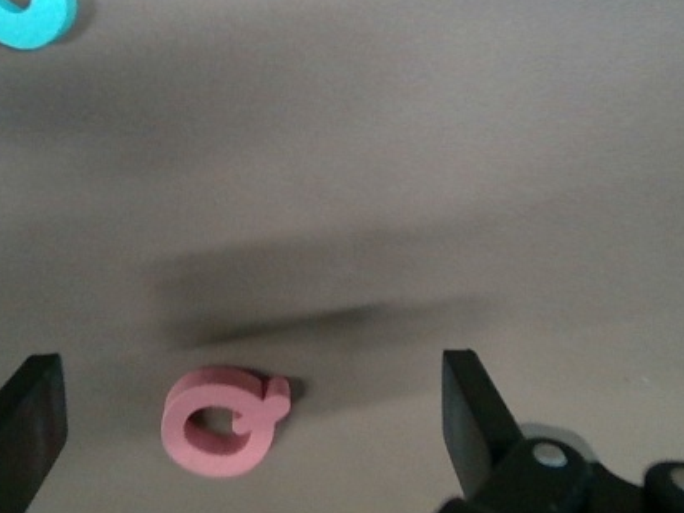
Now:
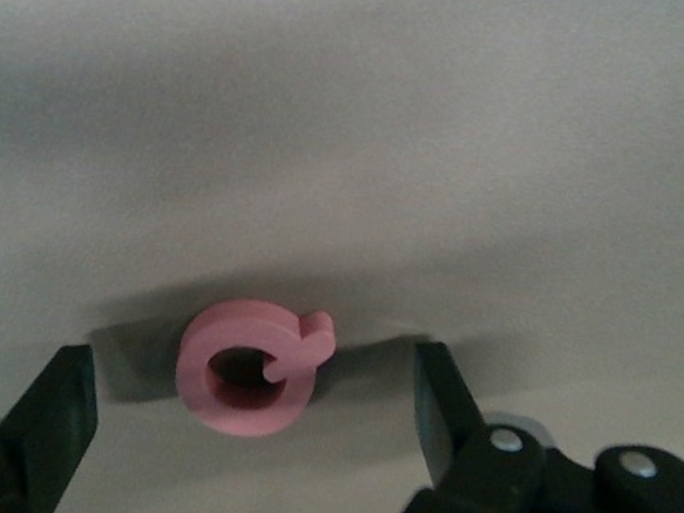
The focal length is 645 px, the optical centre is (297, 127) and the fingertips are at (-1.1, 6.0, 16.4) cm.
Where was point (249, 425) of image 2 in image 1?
[221, 468]
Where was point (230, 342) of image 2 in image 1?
[206, 402]
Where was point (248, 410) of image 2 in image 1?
[221, 455]
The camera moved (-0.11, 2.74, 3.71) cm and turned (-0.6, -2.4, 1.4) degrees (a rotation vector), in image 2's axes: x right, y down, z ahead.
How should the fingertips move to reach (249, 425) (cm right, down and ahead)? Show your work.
In image 1: (221, 468)
Lens distortion: small
Without the rotation = (221, 468) rotated by (0.6, 2.4, -1.4) degrees = (257, 460)
Shift in y = 460 - 425 = 35 px
Pixels from centre = 460 - 127 = 333 px
Depth = (focal length * move down - pixels from centre * move ahead) / shift = (645 * 2.74 - 333 * 3.71) / 35 = (1767.3 - 1235.43) / 35 = 531.87 / 35 = 15.2 cm
Right of the camera = (x - centre x) * depth / focal length = (249 - 297) * 15.2 / 645 = -1.1 cm
Down from the camera = (y - centre y) * depth / focal length = (425 - 127) * 15.2 / 645 = 7.0 cm
From the fingertips = (right, down, depth) - fingertips = (-1.1, 7.0, 15.2) - (-1.1, 6.0, 16.4) = (0.0, 1.0, -1.2) cm
If I closed now, would that point be between the fingertips? yes
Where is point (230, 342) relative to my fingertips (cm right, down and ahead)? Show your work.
In image 1: (206, 402)
Lens distortion: small
Without the rotation = (206, 402) rotated by (0.6, 2.4, -1.4) degrees = (240, 395)
Shift in y = 395 - 342 = 53 px
Pixels from centre = 395 - 127 = 268 px
Depth = (focal length * move down - pixels from centre * move ahead) / shift = (645 * 2.74 - 268 * 3.71) / 53 = (1767.3 - 994.28) / 53 = 773.02 / 53 = 14.6 cm
Right of the camera = (x - centre x) * depth / focal length = (230 - 297) * 14.6 / 645 = -1.5 cm
Down from the camera = (y - centre y) * depth / focal length = (342 - 127) * 14.6 / 645 = 4.9 cm
From the fingertips = (right, down, depth) - fingertips = (-1.5, 4.9, 14.6) - (-1.1, 6.0, 16.4) = (-0.4, -1.1, -1.8) cm
If I closed now, would that point be between the fingertips? maybe
